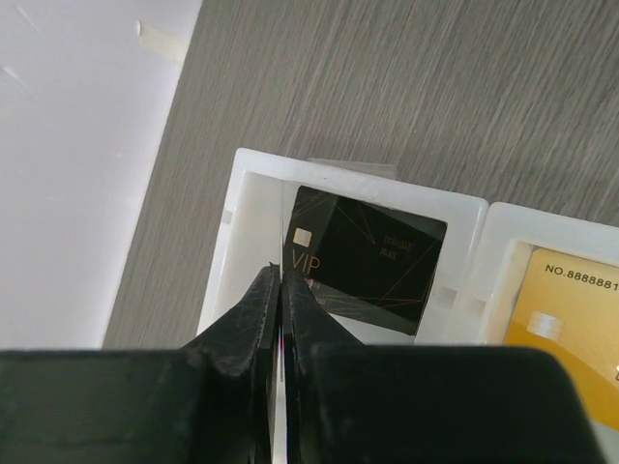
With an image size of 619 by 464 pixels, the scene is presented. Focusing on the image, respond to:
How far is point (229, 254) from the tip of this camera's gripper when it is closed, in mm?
66

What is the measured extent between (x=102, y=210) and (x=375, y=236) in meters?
0.284

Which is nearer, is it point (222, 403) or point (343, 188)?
point (222, 403)

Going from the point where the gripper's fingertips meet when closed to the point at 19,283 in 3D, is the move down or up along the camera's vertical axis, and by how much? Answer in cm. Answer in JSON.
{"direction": "down", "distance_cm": 2.8}

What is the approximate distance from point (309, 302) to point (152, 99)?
12.76 inches

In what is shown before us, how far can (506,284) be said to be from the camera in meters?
0.137

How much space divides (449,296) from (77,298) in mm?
376

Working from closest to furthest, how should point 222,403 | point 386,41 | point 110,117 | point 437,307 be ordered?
point 222,403 < point 437,307 < point 386,41 < point 110,117

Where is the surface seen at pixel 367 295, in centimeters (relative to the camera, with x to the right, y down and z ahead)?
(2.8, 3.1, 20.5)

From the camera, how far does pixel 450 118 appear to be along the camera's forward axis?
0.739 ft

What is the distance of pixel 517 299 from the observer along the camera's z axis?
16.6 centimetres

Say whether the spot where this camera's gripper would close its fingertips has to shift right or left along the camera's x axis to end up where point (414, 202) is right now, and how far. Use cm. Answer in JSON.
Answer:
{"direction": "right", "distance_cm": 4.8}

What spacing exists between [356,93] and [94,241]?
28.1cm

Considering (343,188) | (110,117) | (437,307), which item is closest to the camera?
(437,307)

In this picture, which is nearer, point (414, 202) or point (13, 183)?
point (414, 202)

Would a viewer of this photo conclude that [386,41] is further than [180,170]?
No

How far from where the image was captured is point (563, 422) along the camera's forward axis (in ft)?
0.104

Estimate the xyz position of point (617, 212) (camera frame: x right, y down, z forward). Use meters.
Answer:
(0.130, -0.008, 0.183)

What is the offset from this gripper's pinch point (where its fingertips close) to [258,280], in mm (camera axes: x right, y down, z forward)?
(-5, -2, -19)

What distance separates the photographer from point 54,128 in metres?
0.317

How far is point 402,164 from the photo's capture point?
239 millimetres

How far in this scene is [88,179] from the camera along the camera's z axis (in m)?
0.356

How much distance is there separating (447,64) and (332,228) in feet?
0.354

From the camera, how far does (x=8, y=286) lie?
341 mm

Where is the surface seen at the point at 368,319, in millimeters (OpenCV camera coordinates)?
(28, 42, 204)

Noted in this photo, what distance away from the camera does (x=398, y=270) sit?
197 mm

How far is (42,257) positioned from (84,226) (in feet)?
0.144
